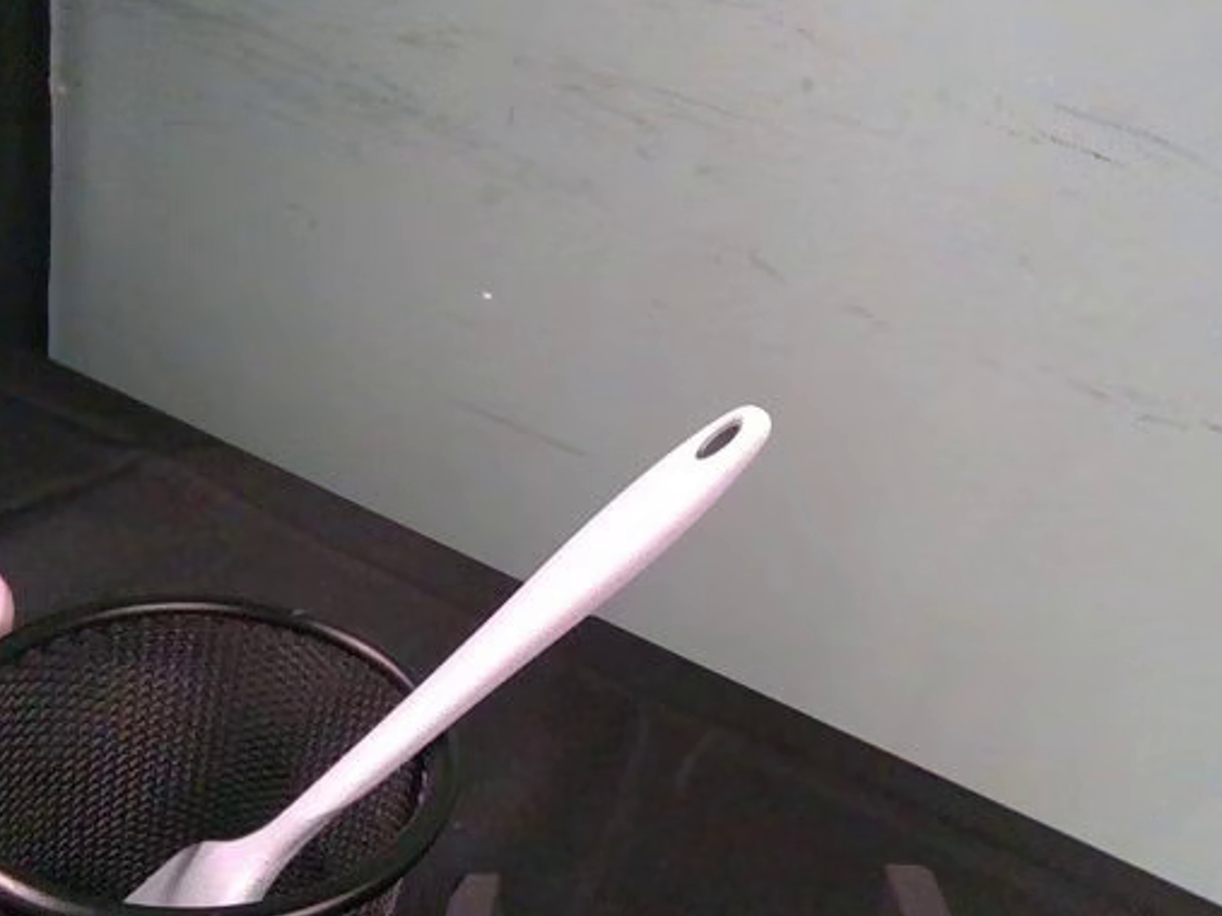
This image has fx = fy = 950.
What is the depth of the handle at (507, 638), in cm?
17.9
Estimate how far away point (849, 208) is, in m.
0.64
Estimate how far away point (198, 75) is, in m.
0.75
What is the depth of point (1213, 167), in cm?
56.6
